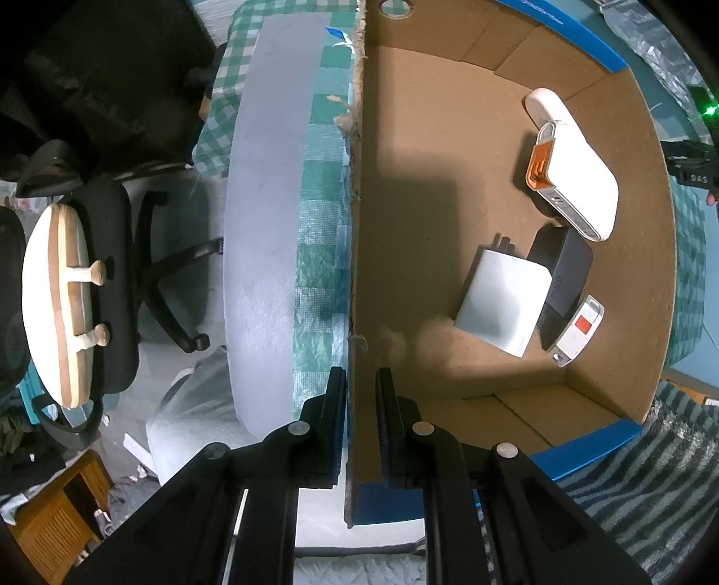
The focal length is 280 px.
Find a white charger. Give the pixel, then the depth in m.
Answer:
(501, 301), 0.155 m

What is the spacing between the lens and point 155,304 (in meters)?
0.730

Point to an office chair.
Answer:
(112, 251)

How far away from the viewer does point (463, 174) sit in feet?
0.589

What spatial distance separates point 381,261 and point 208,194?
3.168ft

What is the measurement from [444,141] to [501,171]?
0.052 meters

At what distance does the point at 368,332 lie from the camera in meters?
0.189

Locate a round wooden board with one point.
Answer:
(56, 306)

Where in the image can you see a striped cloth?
(629, 495)

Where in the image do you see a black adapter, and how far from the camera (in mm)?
(563,274), 158 mm

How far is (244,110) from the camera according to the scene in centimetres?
15.9

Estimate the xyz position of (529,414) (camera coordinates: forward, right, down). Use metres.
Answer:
(0.166, 0.128, 0.083)

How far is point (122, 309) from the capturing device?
408mm

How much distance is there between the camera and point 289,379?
0.191m

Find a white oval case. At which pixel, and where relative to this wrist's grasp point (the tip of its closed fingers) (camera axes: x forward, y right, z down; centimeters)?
[545,101], offset (1.3, 15.7, -20.4)

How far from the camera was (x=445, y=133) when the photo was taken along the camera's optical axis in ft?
0.570

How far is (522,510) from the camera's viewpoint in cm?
4.3

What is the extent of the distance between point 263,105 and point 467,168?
162mm

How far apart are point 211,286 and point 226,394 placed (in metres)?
0.473

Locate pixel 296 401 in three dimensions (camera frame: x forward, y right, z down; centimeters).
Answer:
(19.4, -4.6, 7.3)

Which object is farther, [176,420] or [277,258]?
[176,420]

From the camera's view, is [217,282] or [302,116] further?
[217,282]

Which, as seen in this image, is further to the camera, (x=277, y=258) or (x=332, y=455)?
(x=277, y=258)
